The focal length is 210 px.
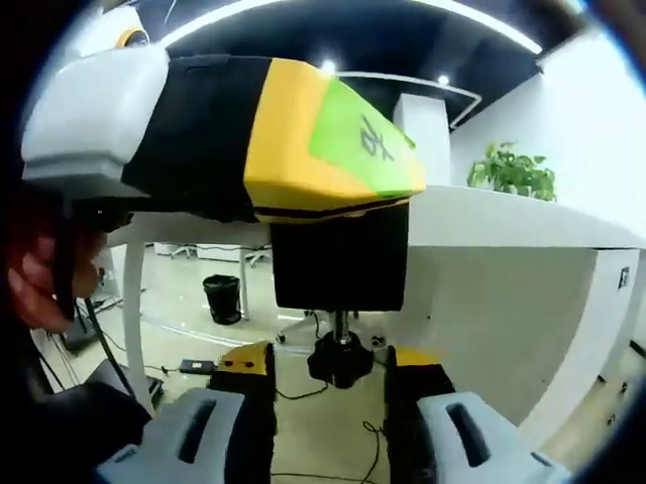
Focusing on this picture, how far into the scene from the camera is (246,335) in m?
1.131

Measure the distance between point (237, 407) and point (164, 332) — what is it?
1536mm

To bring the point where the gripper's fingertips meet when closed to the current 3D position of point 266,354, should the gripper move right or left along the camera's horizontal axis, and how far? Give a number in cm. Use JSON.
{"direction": "left", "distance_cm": 4.2}

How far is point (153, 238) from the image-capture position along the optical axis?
0.082m

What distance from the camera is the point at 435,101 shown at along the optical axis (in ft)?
8.247

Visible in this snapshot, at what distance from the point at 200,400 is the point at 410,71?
346.0cm

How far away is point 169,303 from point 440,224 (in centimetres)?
203.7

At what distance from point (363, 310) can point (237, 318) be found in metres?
1.480

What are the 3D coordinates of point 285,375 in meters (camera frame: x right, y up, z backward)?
(-0.220, -0.600, -0.812)

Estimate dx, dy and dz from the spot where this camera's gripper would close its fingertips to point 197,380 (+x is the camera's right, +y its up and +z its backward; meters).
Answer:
(-0.624, -0.564, -0.532)

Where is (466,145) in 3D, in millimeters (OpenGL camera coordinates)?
(2452, 1799, -3068)

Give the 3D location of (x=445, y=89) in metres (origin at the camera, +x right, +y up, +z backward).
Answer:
(1.690, 2.329, -2.255)

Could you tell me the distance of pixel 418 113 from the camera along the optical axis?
2579 millimetres

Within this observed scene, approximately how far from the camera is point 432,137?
261.9 cm

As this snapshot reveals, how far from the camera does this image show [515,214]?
0.069 m

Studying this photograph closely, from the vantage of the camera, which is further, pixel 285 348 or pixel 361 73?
pixel 361 73

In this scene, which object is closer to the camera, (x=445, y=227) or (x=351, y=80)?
(x=445, y=227)

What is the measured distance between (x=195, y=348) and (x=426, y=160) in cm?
327.8

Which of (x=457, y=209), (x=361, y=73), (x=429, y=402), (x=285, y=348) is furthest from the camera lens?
(x=361, y=73)

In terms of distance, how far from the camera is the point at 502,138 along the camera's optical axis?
2.054 m

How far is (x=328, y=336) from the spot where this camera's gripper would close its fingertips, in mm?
27

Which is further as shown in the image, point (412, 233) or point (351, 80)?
point (351, 80)

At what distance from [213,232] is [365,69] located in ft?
10.901

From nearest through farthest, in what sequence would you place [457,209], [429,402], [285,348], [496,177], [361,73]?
1. [429,402]
2. [457,209]
3. [496,177]
4. [285,348]
5. [361,73]

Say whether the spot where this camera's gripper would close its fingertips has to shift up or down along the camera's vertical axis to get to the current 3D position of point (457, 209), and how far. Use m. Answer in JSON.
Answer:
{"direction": "up", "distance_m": 0.068}

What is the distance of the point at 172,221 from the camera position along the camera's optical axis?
79 mm

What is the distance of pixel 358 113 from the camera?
1.40 inches
